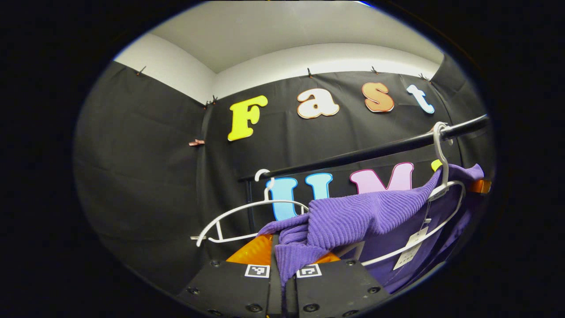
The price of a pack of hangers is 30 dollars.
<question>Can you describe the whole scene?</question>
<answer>A wide-angle view shows a space lined with black fabric beneath a pale wall and ceiling, with colourful letters mounted on the dark backdrop. In front, a purple ribbed garment and white hangers are near a metal rail. A dark gripper with orange parts and black-and-white markers reaches in from the bottom.</answer>
<question>How far away does the spot at 349,76 sit from the point where this was shot? A rough figure will do. Don't use digits.</question>
<answer>seventy centimetres</answer>
<question>Is the camera more than 8 centimetres away from the point @ 379,152? Write 1 for yes and 0 for no.</question>
<answer>1</answer>
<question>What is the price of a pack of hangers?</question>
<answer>A pack of hangers is priced at 30 dollars.</answer>
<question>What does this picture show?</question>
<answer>It shows a gripper at a purple ribbed garment near white hangers and a rail, with colourful letters on black fabric behind.</answer>
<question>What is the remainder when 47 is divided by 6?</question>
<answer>The remainder is 5.</answer>
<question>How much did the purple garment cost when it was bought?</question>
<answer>I can't tell the garment's purchase price from the photo.</answer>
